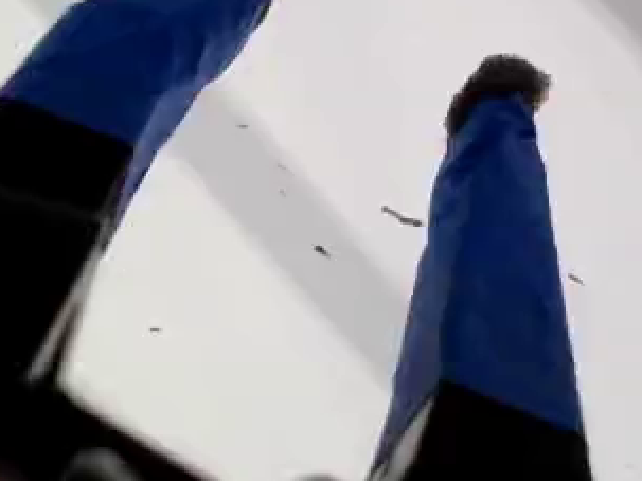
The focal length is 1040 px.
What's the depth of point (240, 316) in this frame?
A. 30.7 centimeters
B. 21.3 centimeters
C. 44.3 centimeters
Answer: A
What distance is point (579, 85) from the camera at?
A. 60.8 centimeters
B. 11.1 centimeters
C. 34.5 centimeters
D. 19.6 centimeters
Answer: D
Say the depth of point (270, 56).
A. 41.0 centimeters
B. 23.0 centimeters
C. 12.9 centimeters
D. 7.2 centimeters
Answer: B
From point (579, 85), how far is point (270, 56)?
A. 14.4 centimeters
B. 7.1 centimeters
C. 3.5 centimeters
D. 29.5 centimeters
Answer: B
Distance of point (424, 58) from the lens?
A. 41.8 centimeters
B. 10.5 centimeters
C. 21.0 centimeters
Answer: C
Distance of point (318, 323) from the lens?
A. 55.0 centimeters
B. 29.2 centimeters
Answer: B
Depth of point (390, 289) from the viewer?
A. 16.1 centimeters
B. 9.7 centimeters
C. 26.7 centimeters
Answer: C
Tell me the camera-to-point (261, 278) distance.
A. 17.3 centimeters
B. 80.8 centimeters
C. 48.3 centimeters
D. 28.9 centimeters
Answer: D
